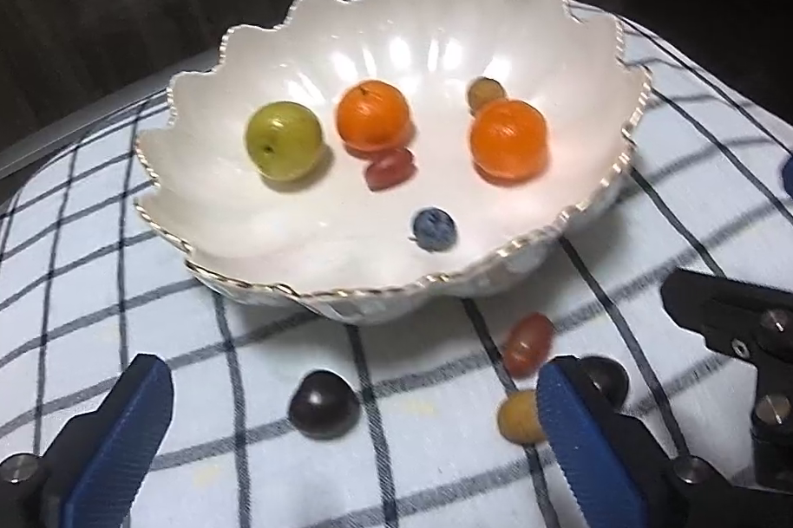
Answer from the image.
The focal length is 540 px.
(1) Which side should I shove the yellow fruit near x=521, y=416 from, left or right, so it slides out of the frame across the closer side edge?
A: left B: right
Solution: A
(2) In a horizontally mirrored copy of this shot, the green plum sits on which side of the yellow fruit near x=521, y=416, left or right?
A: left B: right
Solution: B
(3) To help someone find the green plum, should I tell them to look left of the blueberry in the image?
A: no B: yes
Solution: B
